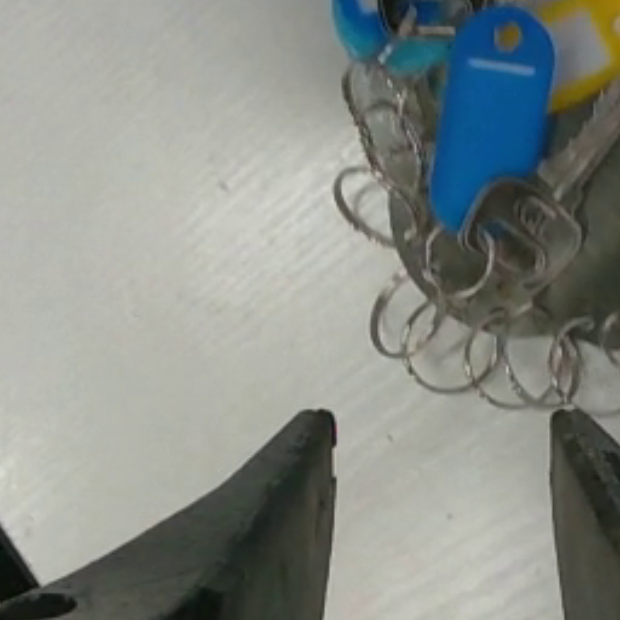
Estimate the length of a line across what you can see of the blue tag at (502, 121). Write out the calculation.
True size ≈ 2.2 cm
Edge pixels: (442, 113), (545, 128)
Apparent size = √((545 − 442)² + (128 − 113)²) = 104 px
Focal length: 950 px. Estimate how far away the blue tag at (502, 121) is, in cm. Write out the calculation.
Distance from the camera = focal length × true size ÷ apparent size = 950 × 2.2 ÷ 104 = 20.1 cm
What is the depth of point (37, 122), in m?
0.24
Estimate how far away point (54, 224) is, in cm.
24.0
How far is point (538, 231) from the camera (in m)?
0.21
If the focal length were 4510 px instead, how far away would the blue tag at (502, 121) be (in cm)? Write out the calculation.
Distance from the camera = focal length × true size ÷ apparent size = 4510 × 2.2 ÷ 104 = 95.4 cm
